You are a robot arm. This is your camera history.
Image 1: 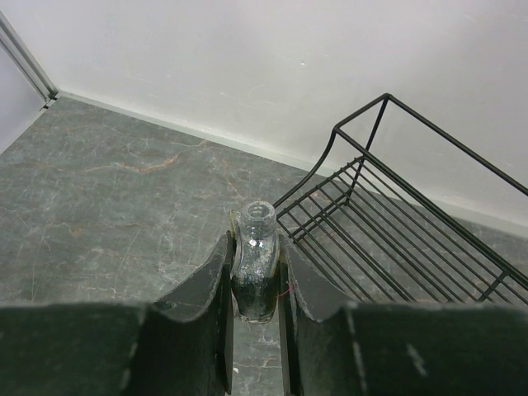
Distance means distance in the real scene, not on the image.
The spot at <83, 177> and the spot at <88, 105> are 20.5 centimeters apart.
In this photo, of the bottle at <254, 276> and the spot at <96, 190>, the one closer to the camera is the bottle at <254, 276>.
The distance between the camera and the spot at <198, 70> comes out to 54.8 centimeters.
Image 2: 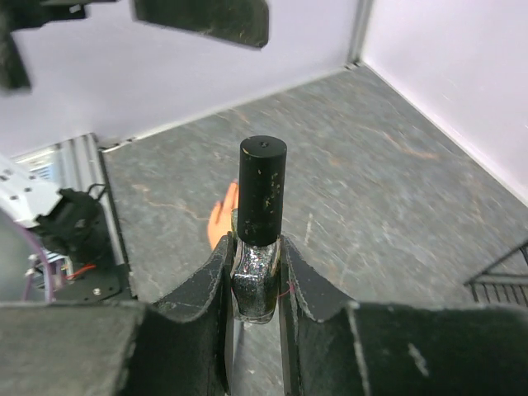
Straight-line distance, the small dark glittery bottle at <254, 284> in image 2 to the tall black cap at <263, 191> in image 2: 3.3 centimeters.
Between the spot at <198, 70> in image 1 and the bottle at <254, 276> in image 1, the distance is 50.9 centimeters.
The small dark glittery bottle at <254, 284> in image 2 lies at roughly 11.0 centimeters from the camera.
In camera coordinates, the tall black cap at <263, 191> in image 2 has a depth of 10.0 centimeters.
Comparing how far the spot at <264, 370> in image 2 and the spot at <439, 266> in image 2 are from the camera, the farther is the spot at <439, 266> in image 2.
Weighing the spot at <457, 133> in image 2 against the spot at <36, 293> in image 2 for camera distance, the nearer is the spot at <36, 293> in image 2.
